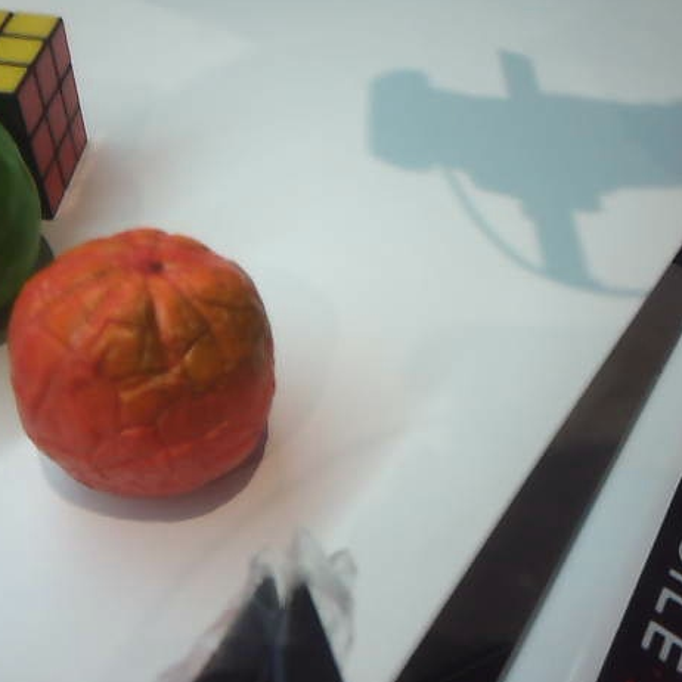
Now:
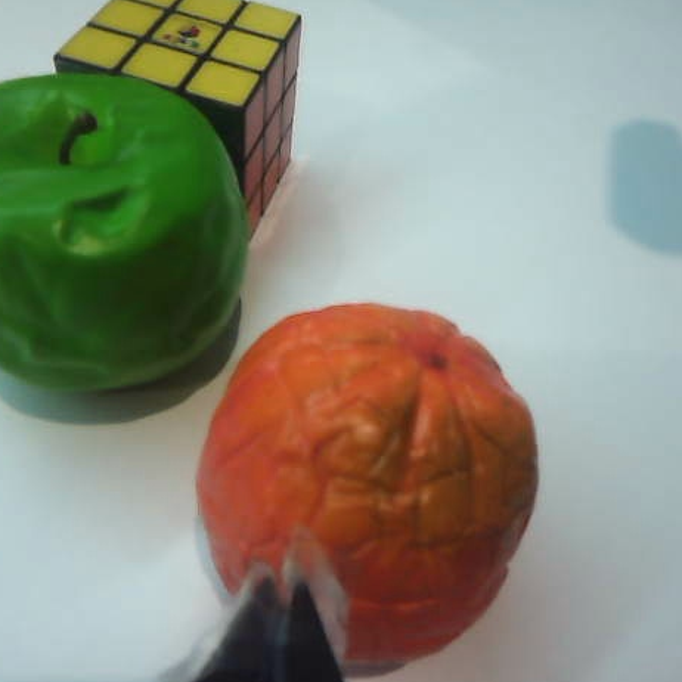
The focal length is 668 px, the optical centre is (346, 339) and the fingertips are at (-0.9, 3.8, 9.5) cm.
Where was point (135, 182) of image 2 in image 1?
out of view
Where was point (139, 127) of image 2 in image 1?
out of view
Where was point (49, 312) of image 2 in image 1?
out of view
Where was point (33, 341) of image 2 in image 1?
out of view
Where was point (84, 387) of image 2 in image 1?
out of view
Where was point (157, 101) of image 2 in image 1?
out of view
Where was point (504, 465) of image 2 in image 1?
[232, 316]
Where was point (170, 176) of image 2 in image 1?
out of view
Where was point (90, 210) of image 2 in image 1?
out of view
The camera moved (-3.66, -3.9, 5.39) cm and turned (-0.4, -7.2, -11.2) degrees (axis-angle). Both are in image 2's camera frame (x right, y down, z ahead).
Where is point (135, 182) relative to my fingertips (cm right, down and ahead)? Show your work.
Same point in image 1: out of view, so can't triangulate
Depth ≈ 14.5 cm
Right of the camera = (x - centre x) × depth / focal length = (135 - 346) × 14.5 / 668 = -4.6 cm
Down from the camera = (y - centre y) × depth / focal length = (182 - 339) × 14.5 / 668 = -3.4 cm
Offset = (right, down, depth) - fingertips = (-4.6, -3.4, 14.5) - (-0.9, 3.8, 9.5) = (-3.7, -7.2, 5.0) cm
If I closed now, would that point be between the fingertips? no
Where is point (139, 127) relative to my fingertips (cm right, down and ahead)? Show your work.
Same point in image 1: out of view, so can't triangulate
Depth ≈ 15.4 cm
Right of the camera = (x - centre x) × depth / focal length = (139 - 346) × 15.4 / 668 = -4.8 cm
Down from the camera = (y - centre y) × depth / focal length = (127 - 339) × 15.4 / 668 = -4.9 cm
Offset = (right, down, depth) - fingertips = (-4.8, -4.9, 15.4) - (-0.9, 3.8, 9.5) = (-3.9, -8.7, 5.9) cm
If I closed now, would that point be between the fingertips? no
